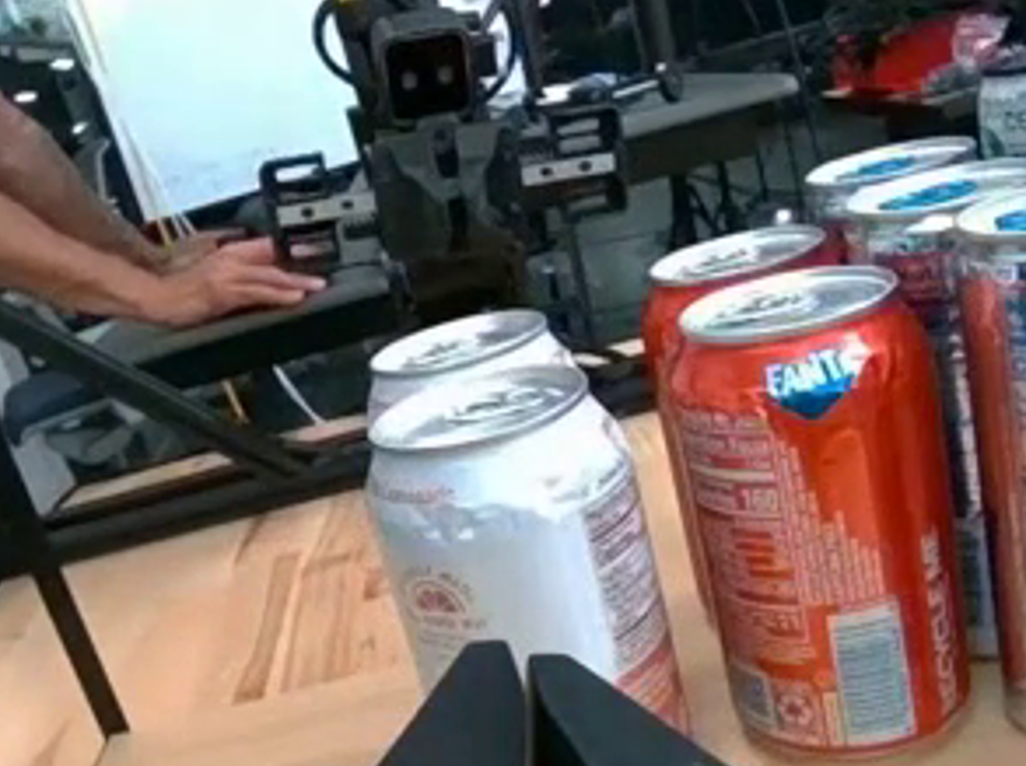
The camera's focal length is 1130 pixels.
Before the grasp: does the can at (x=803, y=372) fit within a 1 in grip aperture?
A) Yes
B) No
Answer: B
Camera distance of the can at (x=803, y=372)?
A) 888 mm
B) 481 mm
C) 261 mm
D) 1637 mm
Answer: C
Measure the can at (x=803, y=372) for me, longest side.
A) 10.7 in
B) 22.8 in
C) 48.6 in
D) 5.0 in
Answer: D
